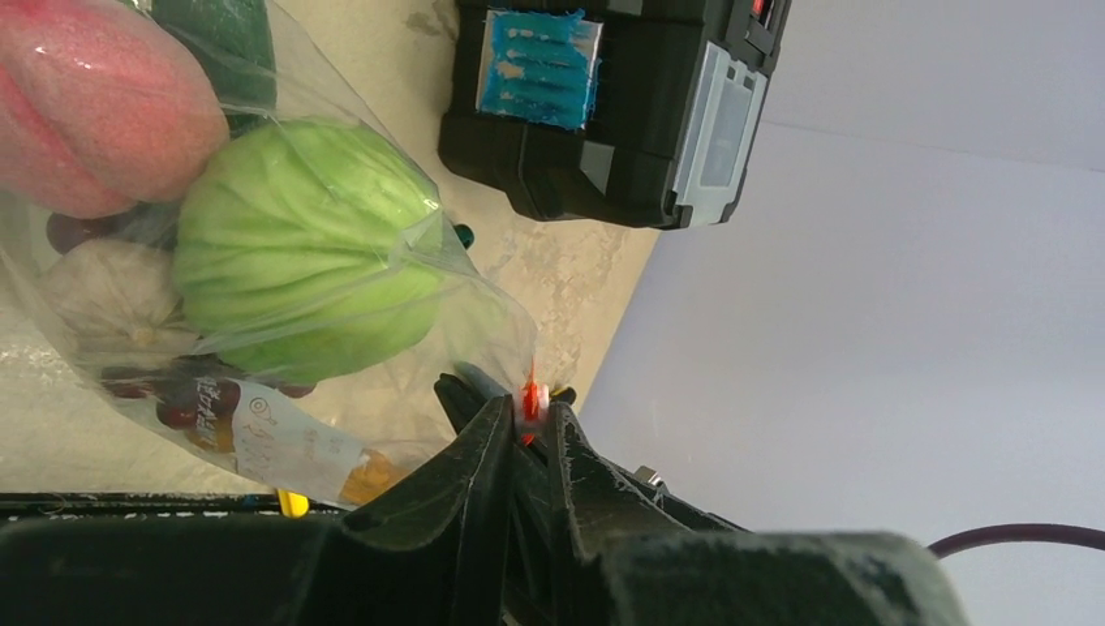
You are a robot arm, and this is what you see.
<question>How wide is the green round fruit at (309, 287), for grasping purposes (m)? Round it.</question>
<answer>0.08</answer>
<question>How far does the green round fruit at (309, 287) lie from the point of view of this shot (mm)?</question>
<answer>182</answer>
